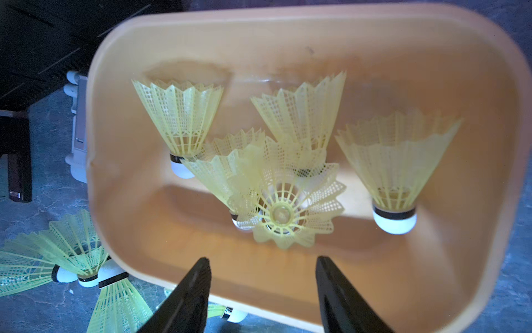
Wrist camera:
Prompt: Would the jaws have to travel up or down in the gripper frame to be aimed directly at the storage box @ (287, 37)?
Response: up

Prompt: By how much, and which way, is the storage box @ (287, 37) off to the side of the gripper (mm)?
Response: 14 right

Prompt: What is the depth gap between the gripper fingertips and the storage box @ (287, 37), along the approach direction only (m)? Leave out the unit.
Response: 0.067

